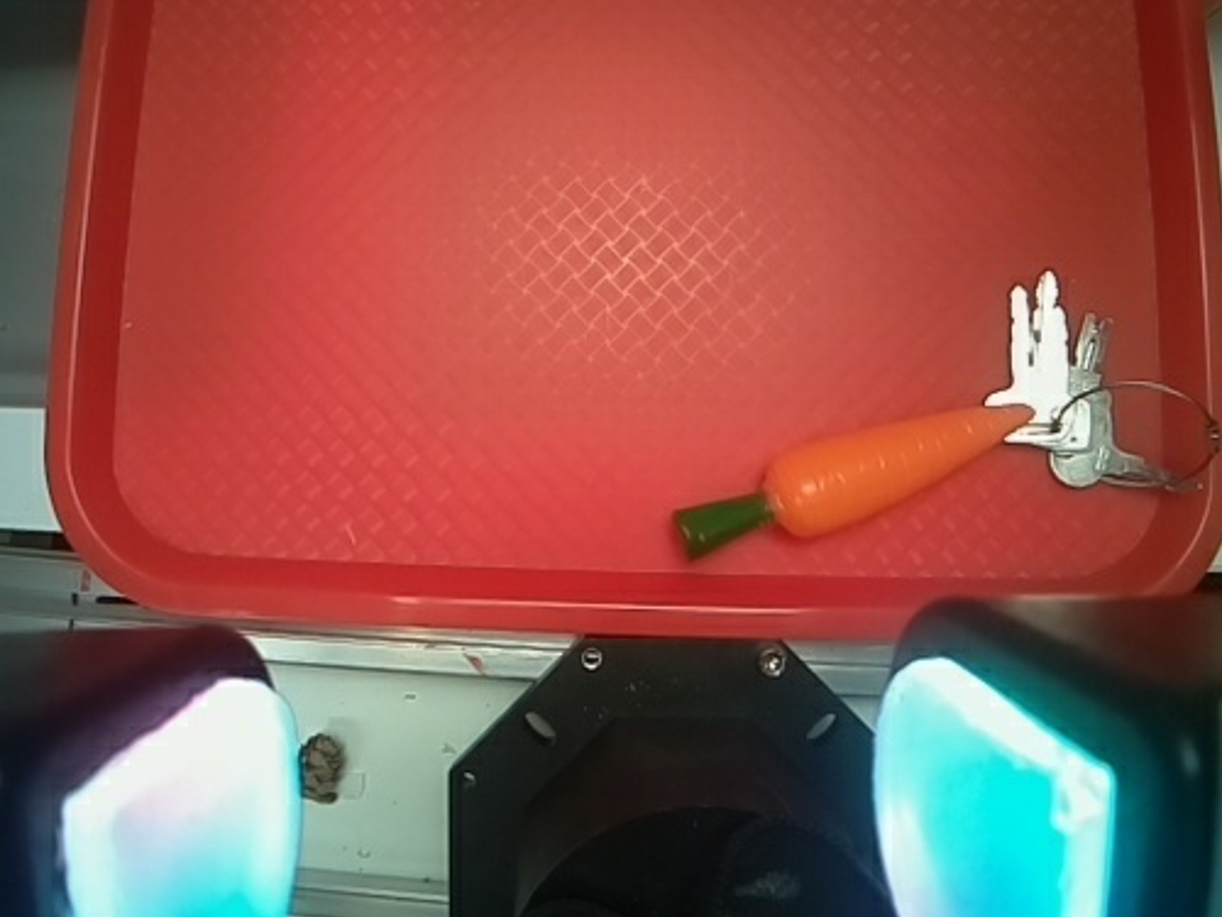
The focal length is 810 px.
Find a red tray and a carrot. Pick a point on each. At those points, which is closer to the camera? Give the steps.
Red tray: pixel (497, 213), depth ≈ 29.4 cm
Carrot: pixel (824, 485), depth ≈ 26.4 cm
Depths: 26.4 < 29.4
Closer: carrot
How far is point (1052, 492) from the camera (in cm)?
27.8
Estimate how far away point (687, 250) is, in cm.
29.1
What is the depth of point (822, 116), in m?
0.293
